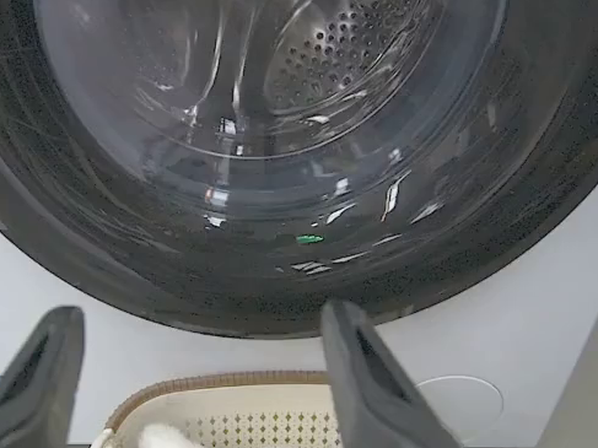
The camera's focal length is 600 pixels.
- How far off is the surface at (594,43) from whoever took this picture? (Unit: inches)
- The camera is 15.3in from the surface at (594,43).
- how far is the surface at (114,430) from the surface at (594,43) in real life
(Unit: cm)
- Looks like 46.0cm.
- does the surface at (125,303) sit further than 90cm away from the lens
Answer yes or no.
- No
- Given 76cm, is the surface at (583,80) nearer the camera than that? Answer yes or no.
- Yes
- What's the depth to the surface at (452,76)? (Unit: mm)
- 456mm from the camera.
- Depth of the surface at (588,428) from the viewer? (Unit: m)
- Estimated at 0.730m.
